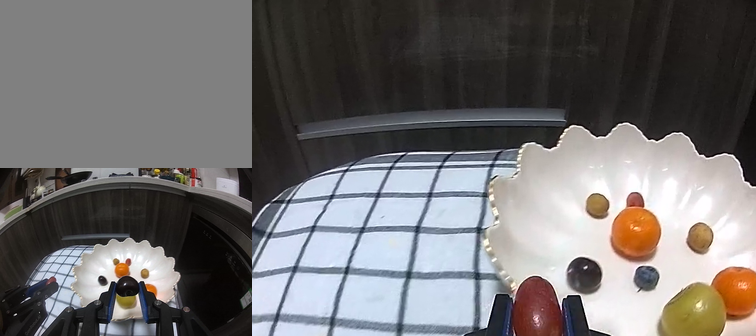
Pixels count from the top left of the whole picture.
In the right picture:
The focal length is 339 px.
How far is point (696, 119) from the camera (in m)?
0.677
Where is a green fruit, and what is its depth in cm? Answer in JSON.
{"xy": [694, 323], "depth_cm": 20.7}
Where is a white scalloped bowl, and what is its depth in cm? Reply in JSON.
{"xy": [733, 186], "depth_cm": 31.6}
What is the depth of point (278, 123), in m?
0.566
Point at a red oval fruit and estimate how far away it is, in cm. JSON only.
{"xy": [538, 323], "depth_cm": 10.9}
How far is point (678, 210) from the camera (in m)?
0.346
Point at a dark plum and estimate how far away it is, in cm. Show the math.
Location: (584, 273)
Opposite edges: (566, 276), (602, 276)
Size in pixels = 602 - 566 = 36 px
Physical size ~ 2.9 cm
Distance = focal length * physical size / size in pixels = 339 * 2.9 / 36 = 27.3 cm
